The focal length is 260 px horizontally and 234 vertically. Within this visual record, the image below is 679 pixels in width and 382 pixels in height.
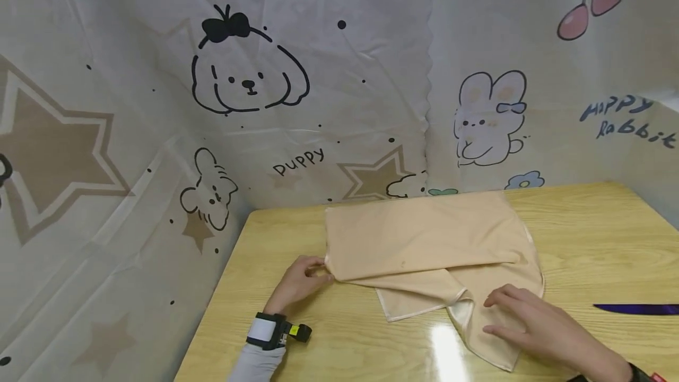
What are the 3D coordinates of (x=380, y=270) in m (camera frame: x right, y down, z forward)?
(0.075, 0.188, 0.565)

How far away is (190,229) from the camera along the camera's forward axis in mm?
584

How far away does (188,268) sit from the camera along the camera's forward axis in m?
0.56

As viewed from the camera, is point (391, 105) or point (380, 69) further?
point (391, 105)

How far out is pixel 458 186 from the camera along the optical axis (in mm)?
710

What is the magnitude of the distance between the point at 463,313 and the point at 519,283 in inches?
5.14

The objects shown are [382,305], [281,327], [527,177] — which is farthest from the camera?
[527,177]

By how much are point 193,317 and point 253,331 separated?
202 mm

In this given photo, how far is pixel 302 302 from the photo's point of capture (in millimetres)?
566

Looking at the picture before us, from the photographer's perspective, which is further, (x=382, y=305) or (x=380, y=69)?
(x=382, y=305)

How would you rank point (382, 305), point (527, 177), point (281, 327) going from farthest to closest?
point (527, 177) → point (382, 305) → point (281, 327)

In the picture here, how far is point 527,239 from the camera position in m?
0.57

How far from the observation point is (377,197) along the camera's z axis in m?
0.73

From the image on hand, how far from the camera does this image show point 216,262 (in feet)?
2.15

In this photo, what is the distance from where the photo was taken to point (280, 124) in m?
0.57

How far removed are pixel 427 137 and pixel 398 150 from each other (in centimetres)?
7.3

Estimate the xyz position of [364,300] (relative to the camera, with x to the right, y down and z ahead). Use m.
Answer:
(0.040, 0.250, 0.541)

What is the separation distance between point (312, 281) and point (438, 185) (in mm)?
425

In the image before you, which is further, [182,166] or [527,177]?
[527,177]

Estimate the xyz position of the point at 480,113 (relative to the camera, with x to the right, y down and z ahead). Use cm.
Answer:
(28.7, -18.4, 56.2)

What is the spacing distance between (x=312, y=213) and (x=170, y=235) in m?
0.34

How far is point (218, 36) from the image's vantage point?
44.5 cm

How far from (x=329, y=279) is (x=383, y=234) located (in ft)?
0.57
